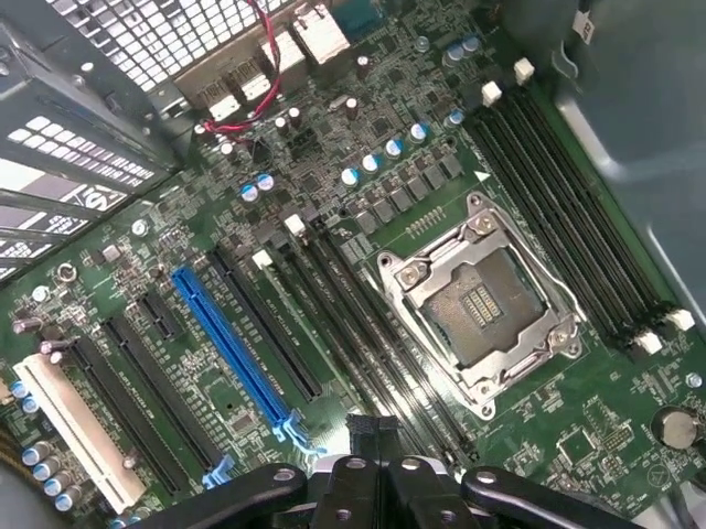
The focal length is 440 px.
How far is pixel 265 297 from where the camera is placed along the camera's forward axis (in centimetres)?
22.3

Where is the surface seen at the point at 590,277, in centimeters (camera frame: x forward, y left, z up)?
(22.6, -12.5, -0.4)

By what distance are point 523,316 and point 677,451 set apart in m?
0.116

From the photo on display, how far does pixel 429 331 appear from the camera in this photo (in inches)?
8.62

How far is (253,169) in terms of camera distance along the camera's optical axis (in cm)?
22.2

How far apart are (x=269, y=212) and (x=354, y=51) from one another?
0.309ft

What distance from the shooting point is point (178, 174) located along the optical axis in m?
0.220

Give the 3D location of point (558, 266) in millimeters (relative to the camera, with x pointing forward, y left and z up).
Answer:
(226, -108, 2)

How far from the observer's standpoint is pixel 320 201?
0.733ft

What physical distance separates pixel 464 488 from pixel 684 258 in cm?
19.7

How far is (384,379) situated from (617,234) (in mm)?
144

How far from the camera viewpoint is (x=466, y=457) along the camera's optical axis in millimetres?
222

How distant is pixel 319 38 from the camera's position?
0.633ft

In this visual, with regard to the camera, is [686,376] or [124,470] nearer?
[124,470]

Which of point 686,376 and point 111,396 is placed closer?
point 111,396

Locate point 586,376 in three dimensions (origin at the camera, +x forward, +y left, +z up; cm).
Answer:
(23.1, -12.6, -5.7)

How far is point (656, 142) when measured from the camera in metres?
0.192

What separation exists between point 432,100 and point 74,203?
17.7 cm

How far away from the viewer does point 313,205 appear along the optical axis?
0.223 metres

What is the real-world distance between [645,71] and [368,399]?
192mm
